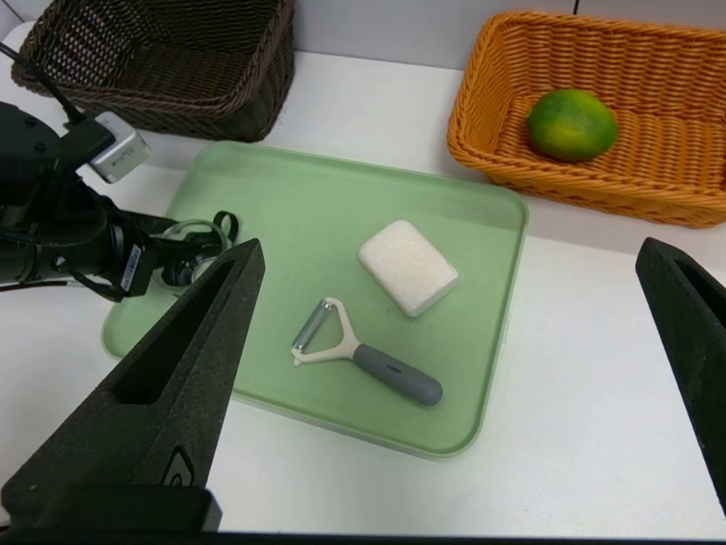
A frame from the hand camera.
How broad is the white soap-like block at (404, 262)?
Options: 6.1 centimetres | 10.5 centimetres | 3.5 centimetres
6.1 centimetres
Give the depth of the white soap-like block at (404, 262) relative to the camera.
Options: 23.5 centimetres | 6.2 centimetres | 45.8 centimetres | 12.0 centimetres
45.8 centimetres
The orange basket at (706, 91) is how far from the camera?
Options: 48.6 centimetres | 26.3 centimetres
48.6 centimetres
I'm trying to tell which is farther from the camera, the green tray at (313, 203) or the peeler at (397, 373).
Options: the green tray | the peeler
the green tray
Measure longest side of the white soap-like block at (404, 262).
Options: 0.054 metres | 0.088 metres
0.088 metres
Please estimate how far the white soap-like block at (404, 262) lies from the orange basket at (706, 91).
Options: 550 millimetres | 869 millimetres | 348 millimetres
348 millimetres
